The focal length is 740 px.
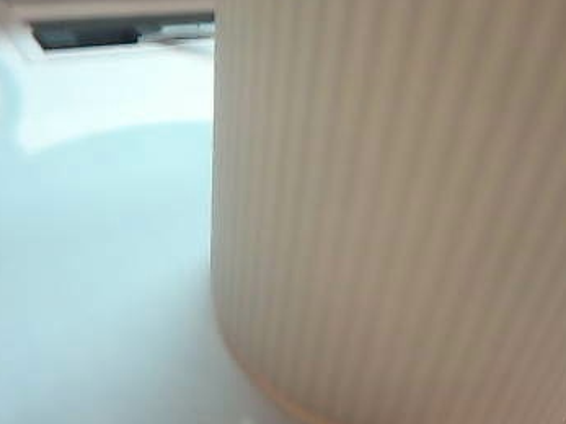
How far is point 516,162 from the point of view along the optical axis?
0.199 metres

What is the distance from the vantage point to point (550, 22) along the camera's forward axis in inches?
6.80

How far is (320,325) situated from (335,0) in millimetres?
121

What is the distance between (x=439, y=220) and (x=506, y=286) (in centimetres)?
3.3

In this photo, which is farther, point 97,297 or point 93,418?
point 97,297

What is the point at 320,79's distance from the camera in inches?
8.40

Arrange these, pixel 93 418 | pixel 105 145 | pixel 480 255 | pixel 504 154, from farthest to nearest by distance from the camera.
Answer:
pixel 105 145
pixel 93 418
pixel 480 255
pixel 504 154

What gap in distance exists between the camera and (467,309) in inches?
9.31

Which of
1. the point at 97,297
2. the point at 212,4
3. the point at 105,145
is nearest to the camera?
the point at 97,297

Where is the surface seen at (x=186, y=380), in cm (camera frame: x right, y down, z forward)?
(-3.9, 6.9, 31.4)

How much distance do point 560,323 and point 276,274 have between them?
0.332 ft

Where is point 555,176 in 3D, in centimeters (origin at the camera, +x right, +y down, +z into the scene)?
(7.6, -1.0, 20.1)

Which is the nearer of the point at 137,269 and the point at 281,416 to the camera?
the point at 281,416

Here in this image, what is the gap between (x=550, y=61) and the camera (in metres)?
0.179

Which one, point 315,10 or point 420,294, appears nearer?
point 315,10

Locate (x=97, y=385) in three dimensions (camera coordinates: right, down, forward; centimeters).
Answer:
(-7.2, 6.8, 30.8)

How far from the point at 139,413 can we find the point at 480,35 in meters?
0.199

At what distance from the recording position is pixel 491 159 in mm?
200

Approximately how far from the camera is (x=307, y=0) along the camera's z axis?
204 millimetres

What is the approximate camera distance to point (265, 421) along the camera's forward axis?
0.302 meters

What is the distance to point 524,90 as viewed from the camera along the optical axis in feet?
0.607

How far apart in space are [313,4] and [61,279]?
206 millimetres
